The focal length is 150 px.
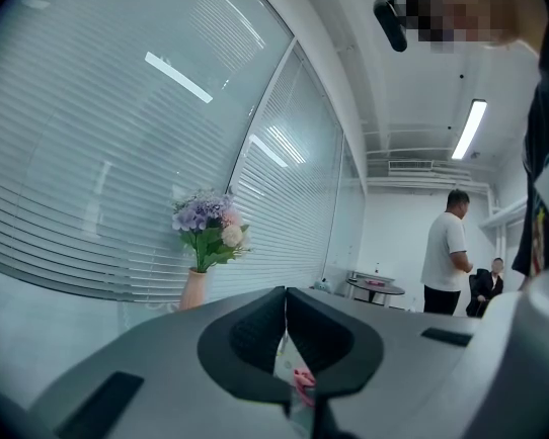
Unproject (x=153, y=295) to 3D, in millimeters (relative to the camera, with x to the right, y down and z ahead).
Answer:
(-337, 214, 344)

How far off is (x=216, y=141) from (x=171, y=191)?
0.216 m

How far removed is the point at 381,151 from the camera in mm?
2711

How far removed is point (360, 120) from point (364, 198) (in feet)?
5.558

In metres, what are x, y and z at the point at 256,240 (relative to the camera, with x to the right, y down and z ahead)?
(-0.076, 0.089, 0.646)

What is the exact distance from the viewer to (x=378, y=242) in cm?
289.1

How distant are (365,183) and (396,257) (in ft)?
5.669

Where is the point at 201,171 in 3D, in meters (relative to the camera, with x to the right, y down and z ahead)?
(-0.224, -0.144, 0.430)

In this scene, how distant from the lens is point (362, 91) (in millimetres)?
1809

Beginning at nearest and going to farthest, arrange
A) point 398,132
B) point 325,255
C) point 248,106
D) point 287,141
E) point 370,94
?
point 248,106
point 287,141
point 325,255
point 370,94
point 398,132

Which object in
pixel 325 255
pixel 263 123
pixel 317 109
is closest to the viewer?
pixel 263 123

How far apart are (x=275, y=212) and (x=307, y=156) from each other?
0.478 metres

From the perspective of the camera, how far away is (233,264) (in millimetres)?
559

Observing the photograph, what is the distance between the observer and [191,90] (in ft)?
1.143

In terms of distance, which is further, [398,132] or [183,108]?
[398,132]

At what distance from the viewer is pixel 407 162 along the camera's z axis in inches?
91.51

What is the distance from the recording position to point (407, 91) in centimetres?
137.7

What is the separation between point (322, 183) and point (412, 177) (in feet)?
9.350

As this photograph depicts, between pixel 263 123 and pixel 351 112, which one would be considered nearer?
pixel 263 123

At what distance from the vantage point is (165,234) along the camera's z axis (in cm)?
37.1

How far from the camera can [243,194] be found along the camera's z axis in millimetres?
566

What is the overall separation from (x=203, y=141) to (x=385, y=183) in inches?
147.18

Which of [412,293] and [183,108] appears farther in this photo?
[412,293]
